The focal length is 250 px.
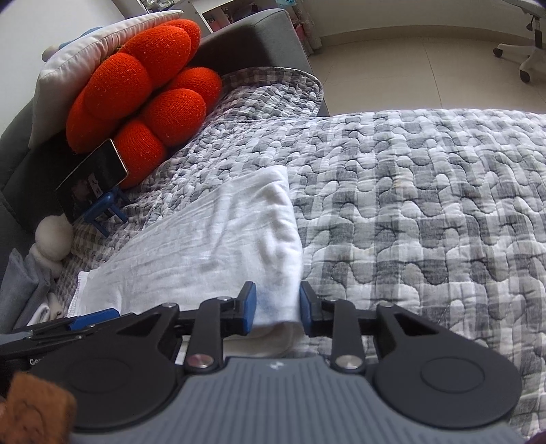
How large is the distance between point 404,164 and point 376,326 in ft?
0.518

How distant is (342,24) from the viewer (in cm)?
138.2

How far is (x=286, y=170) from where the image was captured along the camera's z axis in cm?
23.9

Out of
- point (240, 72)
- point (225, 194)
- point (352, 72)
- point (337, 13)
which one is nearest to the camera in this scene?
point (225, 194)

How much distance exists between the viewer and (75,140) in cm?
35.3

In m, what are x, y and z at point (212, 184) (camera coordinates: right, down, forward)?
(-0.070, -0.047, 0.276)

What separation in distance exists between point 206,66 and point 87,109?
0.311 meters

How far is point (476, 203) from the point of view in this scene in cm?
14.3

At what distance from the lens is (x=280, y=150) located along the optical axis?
0.274 meters

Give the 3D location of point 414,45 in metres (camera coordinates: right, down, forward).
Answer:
(0.908, -1.177, 1.144)

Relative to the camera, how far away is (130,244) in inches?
11.30

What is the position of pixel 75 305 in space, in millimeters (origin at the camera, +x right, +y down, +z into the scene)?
(-305, 121, 288)

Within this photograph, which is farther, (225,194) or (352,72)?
(352,72)

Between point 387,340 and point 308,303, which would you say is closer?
point 387,340

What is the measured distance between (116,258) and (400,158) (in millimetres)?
352

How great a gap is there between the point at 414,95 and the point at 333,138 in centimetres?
95.3

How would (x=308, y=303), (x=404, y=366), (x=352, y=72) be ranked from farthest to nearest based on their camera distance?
(x=352, y=72) > (x=308, y=303) > (x=404, y=366)

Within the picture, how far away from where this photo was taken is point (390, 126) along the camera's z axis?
229 millimetres

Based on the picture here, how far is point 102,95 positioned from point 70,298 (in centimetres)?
38.4

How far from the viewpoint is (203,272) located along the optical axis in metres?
0.203

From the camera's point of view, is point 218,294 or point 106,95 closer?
point 218,294

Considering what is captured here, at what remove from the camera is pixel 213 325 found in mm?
76

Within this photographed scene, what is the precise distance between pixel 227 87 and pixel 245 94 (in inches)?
4.82
